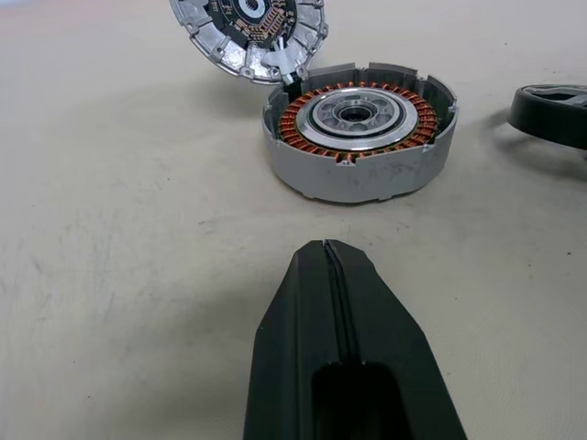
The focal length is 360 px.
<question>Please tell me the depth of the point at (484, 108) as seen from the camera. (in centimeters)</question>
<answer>about 20.9 cm</answer>
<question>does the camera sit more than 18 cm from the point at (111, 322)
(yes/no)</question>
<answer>no</answer>
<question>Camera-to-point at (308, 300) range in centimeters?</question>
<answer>about 7.0 cm</answer>
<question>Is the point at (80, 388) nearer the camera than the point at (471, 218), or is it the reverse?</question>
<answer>the point at (80, 388)</answer>
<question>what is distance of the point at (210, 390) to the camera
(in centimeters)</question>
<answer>about 11.2 cm</answer>
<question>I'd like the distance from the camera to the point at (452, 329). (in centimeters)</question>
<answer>about 11.9 cm</answer>
